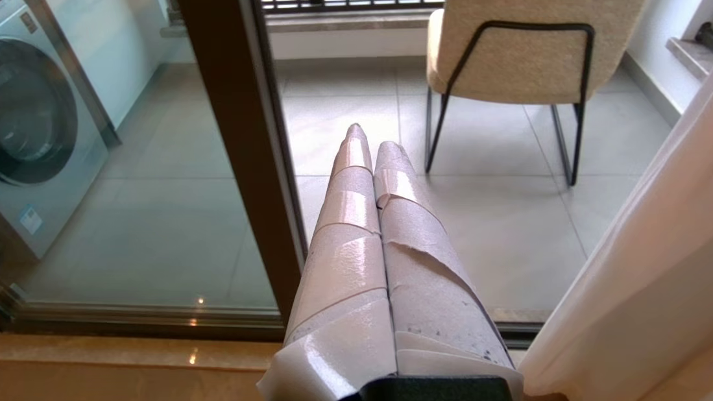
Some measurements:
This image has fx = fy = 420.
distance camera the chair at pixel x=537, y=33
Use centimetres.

123.6 cm

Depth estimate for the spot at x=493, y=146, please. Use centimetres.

185.3 cm

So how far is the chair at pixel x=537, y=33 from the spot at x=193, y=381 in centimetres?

138.6 cm

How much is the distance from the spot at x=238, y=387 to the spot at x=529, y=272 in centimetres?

97.1 cm

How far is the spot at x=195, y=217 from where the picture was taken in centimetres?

84.6 cm

